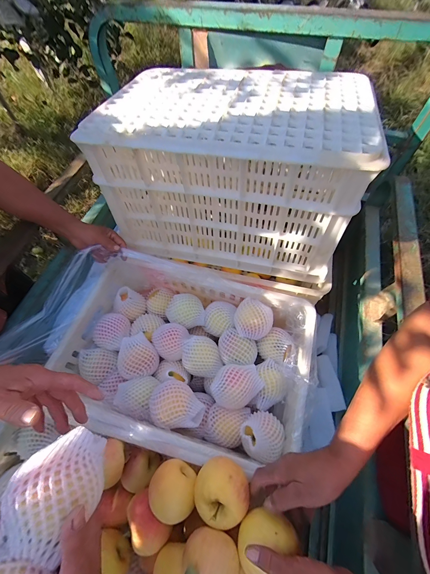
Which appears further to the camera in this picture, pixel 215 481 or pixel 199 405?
pixel 199 405

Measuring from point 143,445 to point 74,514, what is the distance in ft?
0.673

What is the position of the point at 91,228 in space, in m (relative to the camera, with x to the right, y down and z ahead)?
(-0.280, -0.134, 0.551)

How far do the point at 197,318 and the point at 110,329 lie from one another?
8.38 inches

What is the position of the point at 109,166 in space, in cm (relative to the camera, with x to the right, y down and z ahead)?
(-20.2, -23.1, 46.6)

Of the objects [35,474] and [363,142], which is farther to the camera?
[363,142]

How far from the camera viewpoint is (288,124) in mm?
382

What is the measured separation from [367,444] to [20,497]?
376 millimetres

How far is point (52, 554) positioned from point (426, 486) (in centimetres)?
36.3

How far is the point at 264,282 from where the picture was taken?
579 mm

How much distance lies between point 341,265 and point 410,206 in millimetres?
319

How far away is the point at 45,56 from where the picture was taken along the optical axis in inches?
75.60

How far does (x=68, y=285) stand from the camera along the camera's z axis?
0.542 m

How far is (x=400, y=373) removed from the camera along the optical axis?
0.304m

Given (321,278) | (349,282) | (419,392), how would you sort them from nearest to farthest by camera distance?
(419,392), (321,278), (349,282)

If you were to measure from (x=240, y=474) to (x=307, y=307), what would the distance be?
0.342 meters

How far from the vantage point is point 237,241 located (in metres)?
0.540

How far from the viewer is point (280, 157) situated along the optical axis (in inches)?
14.00

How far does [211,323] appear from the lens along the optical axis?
1.993 feet

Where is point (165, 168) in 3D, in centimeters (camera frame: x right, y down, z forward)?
(-9.0, -21.3, 43.5)

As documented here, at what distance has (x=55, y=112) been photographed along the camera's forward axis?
205.3 cm

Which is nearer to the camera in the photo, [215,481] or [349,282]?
[215,481]

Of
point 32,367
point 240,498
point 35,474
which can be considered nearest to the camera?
point 35,474
